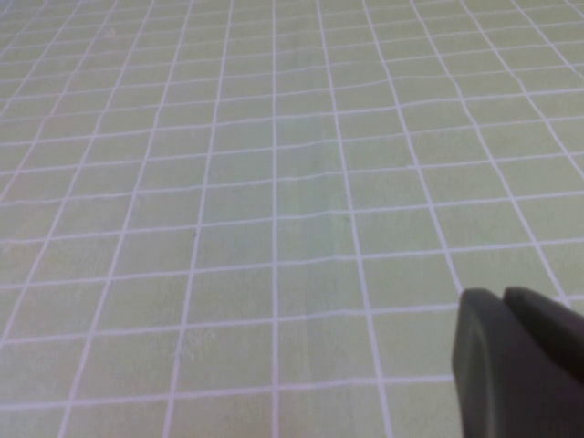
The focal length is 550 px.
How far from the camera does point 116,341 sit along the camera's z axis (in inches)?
12.09

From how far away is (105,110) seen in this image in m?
0.531

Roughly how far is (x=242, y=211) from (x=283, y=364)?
137 mm

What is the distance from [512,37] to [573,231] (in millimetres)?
309

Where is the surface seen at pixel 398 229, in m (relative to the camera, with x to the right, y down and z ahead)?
(0.070, -0.001, 0.361)

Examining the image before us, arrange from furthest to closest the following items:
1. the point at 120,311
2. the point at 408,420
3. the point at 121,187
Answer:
the point at 121,187 → the point at 120,311 → the point at 408,420

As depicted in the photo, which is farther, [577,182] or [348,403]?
[577,182]

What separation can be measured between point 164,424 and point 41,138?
1.095 feet

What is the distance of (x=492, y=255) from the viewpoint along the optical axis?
0.334 metres

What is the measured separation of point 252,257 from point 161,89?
0.917 feet

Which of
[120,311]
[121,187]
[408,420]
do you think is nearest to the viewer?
[408,420]

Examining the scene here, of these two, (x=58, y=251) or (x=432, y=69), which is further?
(x=432, y=69)

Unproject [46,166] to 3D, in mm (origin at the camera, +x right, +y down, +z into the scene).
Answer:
(-201, -53, 460)

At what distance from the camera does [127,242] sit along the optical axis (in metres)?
0.375

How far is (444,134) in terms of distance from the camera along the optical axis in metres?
0.444

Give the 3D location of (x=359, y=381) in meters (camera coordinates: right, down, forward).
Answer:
(0.034, 0.075, 0.274)

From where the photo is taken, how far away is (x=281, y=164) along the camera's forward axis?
43.3 centimetres

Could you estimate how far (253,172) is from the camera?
16.82 inches

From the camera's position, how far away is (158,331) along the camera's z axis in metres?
0.311

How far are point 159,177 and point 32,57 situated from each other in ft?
1.123

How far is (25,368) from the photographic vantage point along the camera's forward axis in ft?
0.975

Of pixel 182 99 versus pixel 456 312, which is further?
pixel 182 99

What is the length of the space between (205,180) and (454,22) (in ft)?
1.222
